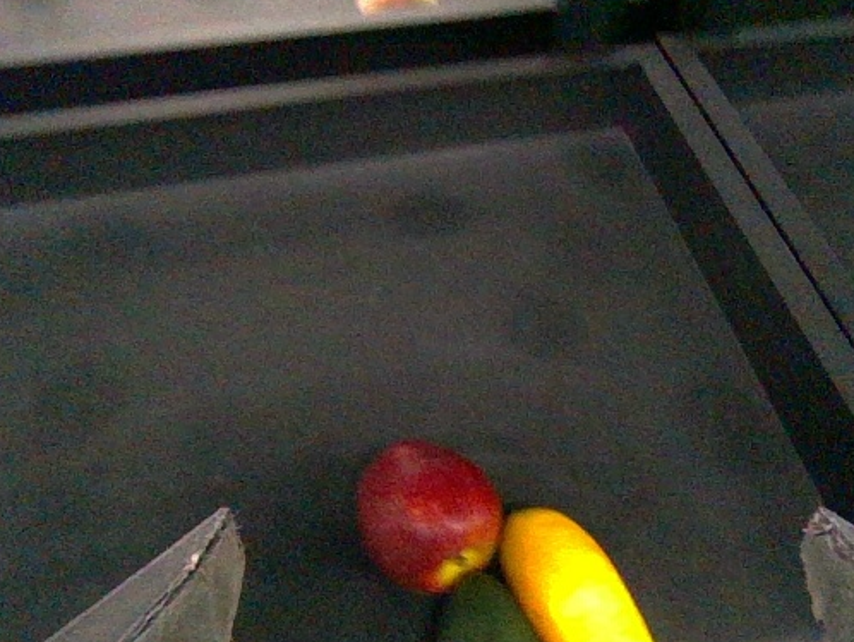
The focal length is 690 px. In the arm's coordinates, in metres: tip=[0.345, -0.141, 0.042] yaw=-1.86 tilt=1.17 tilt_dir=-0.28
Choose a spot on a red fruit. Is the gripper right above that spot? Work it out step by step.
Red fruit: at (427, 514)
Spot straight below the gripper: below the image
Gap right in the image ≈ -0.026 m
Gap up in the image ≈ 0.119 m
Image right, in the arm's axes = (cos(yaw), sin(yaw)) = (cos(-1.86), sin(-1.86)) = (-0.285, -0.958)
Image up, in the arm's axes = (-sin(yaw), cos(yaw)) = (0.958, -0.285)
Move = gap right × image right + gap up × image up = -0.026 × (-0.285, -0.958) + 0.119 × (0.958, -0.285) = (0.121, -0.009) m
Target = tip + move = (0.345, -0.141) + (0.121, -0.009) = (0.466, -0.150) m
Distance to move = √(0.121² + (-0.009)²) = 0.121 m
Lined up (within 0.02 m)? 0.121 ≥ 0.02, so no
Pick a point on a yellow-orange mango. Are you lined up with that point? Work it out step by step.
Yellow-orange mango: at (582, 610)
Spot straight below the gripper: below the image
Gap right in the image ≈ 0.055 m
Gap up in the image ≈ 0.072 m
Image right, in the arm's axes = (cos(yaw), sin(yaw)) = (cos(-1.86), sin(-1.86)) = (-0.285, -0.958)
Image up, in the arm's axes = (-sin(yaw), cos(yaw)) = (0.958, -0.285)
Move = gap right × image right + gap up × image up = 0.055 × (-0.285, -0.958) + 0.072 × (0.958, -0.285) = (0.053, -0.073) m
Target = tip + move = (0.345, -0.141) + (0.053, -0.073) = (0.398, -0.214) m
Distance to move = √(0.053² + (-0.073)²) = 0.090 m
Lined up (within 0.02 m)? 0.090 ≥ 0.02, so no
